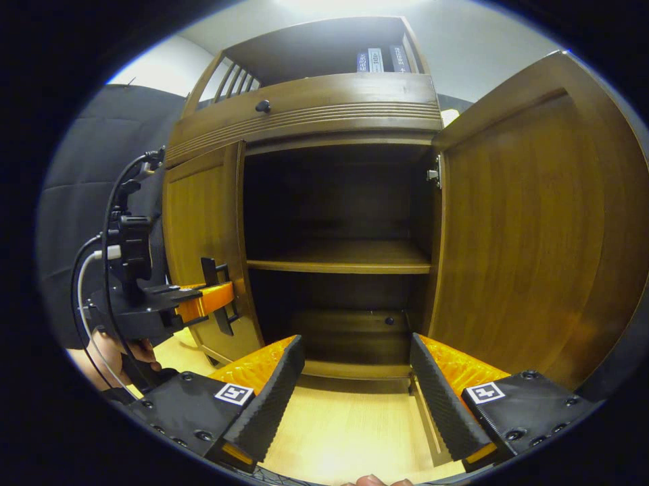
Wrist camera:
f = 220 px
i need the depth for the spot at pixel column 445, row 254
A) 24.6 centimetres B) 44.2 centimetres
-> A) 24.6 centimetres
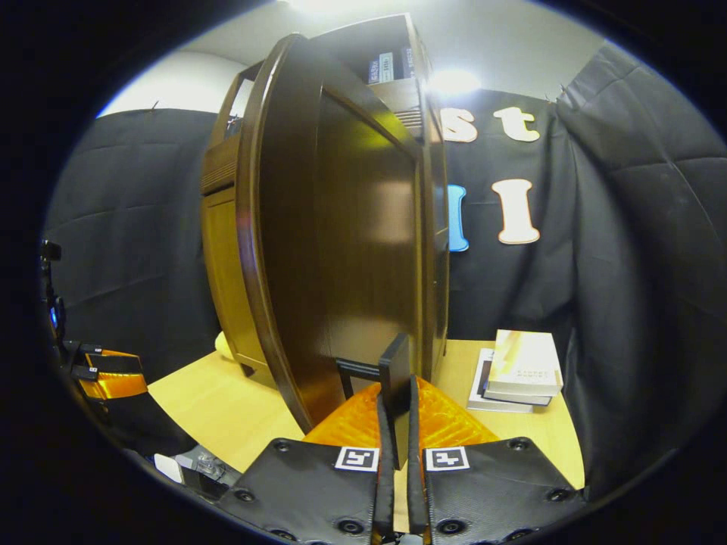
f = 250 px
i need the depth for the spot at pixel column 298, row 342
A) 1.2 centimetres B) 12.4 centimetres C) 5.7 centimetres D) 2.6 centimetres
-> B) 12.4 centimetres
